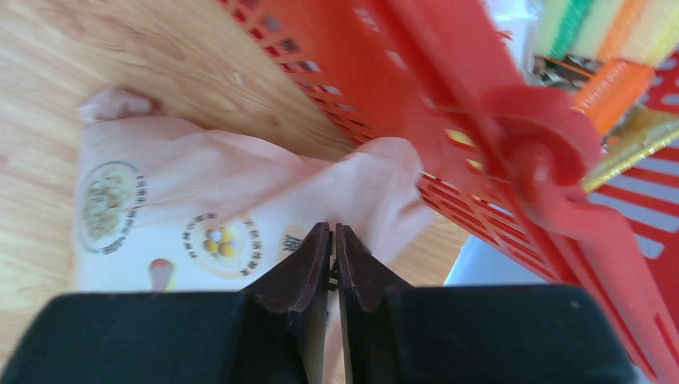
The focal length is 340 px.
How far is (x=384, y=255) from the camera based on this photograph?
0.18m

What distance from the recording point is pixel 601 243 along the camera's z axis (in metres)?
0.08

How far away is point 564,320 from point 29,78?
0.30 m

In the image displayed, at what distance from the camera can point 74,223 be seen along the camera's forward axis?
185 millimetres

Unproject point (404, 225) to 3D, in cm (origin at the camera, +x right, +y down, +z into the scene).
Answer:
(3.7, 1.9, 18.3)

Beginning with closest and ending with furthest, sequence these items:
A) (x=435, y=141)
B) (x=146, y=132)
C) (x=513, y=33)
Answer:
(x=435, y=141) → (x=513, y=33) → (x=146, y=132)

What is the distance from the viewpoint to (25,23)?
21.1 cm

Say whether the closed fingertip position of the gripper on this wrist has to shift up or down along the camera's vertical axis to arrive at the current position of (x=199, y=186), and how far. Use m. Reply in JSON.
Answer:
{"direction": "up", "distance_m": 0.020}

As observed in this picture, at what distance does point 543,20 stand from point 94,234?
0.27 metres

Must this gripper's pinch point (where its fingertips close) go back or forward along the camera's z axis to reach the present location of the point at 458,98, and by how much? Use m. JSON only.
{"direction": "back", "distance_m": 0.078}

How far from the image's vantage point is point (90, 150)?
202 millimetres

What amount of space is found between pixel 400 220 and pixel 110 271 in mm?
147

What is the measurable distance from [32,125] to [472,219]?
283mm

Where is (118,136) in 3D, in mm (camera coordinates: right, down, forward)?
(-129, -32, 202)

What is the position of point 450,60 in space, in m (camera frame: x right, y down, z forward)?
(0.021, -0.024, 0.064)

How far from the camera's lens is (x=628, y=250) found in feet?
0.28

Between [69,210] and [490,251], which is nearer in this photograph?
[69,210]

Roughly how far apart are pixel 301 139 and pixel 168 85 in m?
0.11

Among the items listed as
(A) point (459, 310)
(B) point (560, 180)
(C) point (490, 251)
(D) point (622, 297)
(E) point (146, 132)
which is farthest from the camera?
(C) point (490, 251)

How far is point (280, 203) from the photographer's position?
154 mm

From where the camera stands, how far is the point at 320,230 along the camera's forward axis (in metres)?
0.13

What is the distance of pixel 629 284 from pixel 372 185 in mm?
96

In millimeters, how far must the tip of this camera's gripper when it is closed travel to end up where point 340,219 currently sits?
11

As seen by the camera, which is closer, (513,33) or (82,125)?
(513,33)

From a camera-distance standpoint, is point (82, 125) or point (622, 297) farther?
point (82, 125)

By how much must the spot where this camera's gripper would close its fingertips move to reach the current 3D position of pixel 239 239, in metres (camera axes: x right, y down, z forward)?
(-0.038, 0.004, 0.005)

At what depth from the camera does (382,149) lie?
16.5 centimetres
